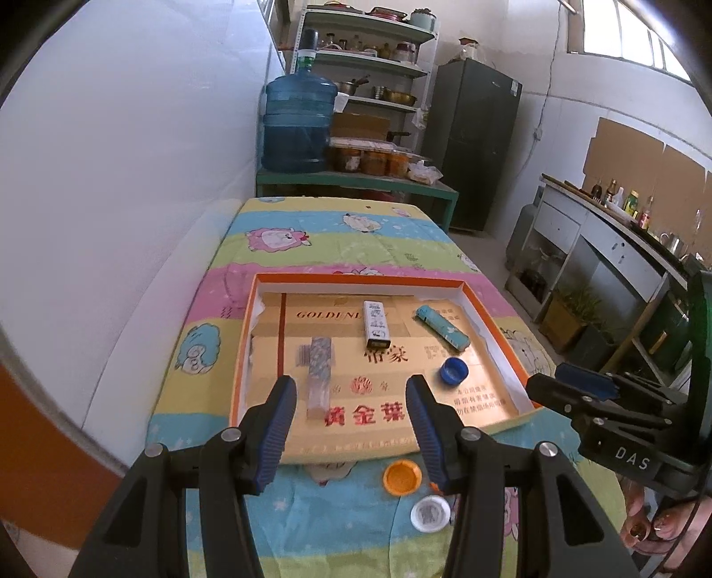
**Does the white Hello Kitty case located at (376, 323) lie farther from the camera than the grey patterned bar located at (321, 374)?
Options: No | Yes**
Yes

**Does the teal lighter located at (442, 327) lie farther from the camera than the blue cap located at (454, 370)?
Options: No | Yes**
Yes

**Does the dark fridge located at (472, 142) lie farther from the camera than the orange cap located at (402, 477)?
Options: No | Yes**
Yes

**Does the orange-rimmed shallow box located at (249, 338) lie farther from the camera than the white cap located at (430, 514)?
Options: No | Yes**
Yes

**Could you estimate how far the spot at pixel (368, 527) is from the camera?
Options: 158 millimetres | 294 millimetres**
158 millimetres

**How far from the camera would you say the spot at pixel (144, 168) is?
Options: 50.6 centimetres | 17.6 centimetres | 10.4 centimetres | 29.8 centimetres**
17.6 centimetres

